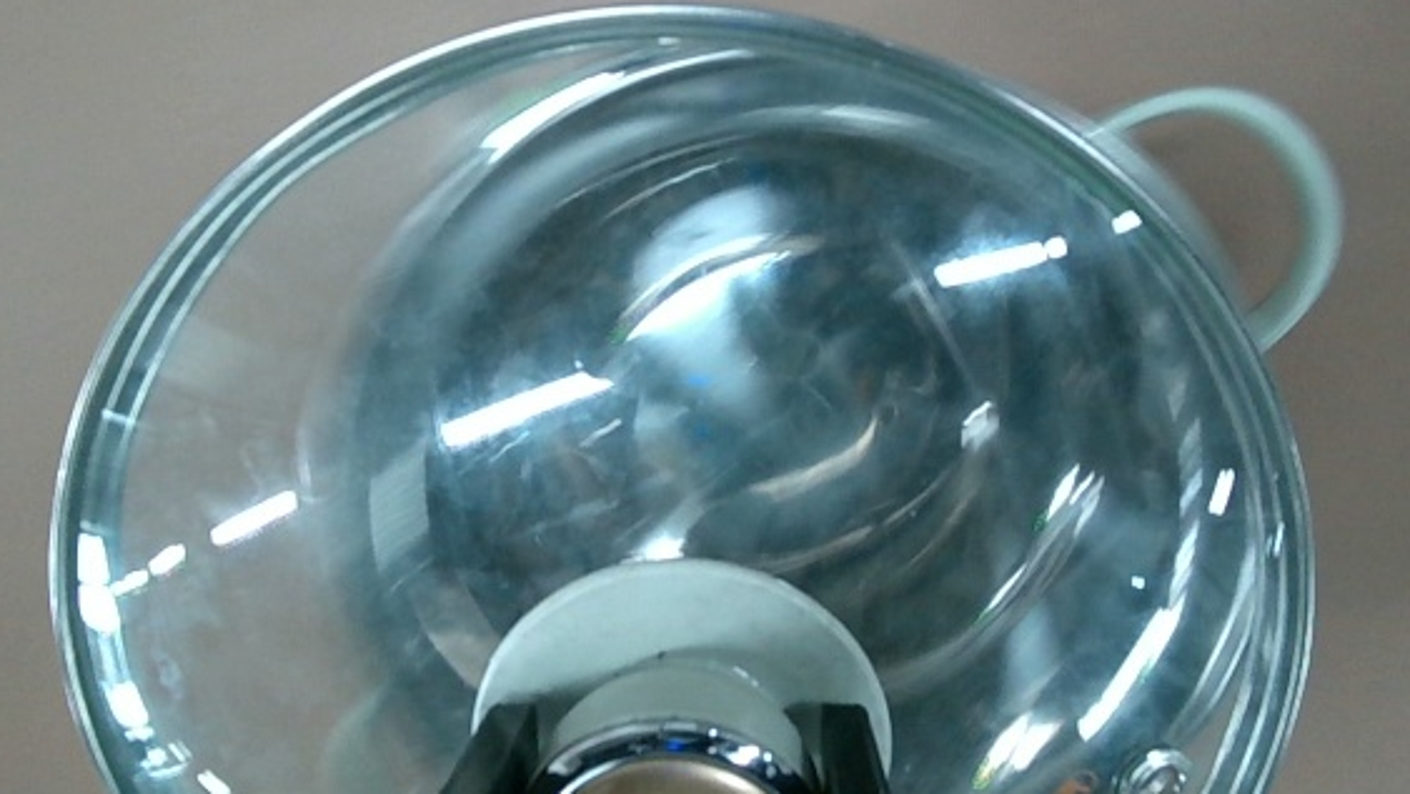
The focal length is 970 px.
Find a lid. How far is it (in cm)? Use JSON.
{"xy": [775, 296], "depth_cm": 22.5}
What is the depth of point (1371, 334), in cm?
36.2
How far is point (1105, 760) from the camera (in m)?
0.201
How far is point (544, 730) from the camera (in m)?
0.156
